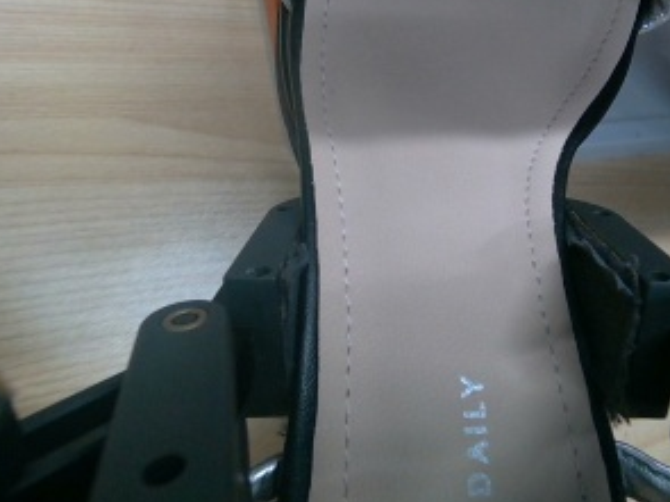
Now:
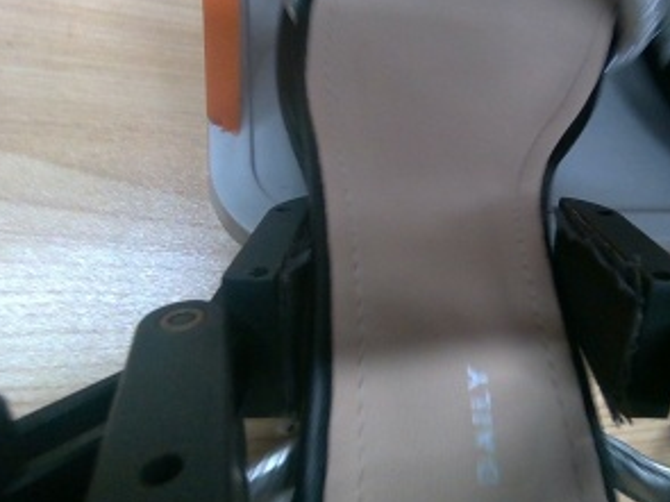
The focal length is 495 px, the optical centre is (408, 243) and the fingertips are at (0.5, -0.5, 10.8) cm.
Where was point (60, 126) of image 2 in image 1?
[174, 102]
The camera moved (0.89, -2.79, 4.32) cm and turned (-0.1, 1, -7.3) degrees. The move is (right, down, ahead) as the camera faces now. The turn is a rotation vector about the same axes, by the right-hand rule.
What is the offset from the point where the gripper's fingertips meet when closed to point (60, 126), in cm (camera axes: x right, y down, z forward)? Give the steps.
Match in image 1: (174, 102)
Lens distortion: small
Without the rotation = (174, 102) rotated by (0.1, -1, 7.3) degrees = (183, 71)
Shift in x = 183 - 60 = 123 px
Pixels from centre = 183 - 408 = -225 px
Depth = (focal length · move right - pixels from centre · move ahead) / shift = (495 · 0.89 - (-225) · 4.32) / 123 = (440.55 - (-972)) / 123 = 1412.55 / 123 = 11.5 cm
Right of the camera = (x - centre x) · depth / focal length = (60 - 408) · 11.5 / 495 = -8.1 cm
Down from the camera = (y - centre y) · depth / focal length = (126 - 243) · 11.5 / 495 = -2.7 cm
Offset = (right, down, depth) - fingertips = (-8.1, -2.7, 11.5) - (0.5, -0.5, 10.8) = (-8.6, -2.2, 0.7) cm
Between the fingers? no
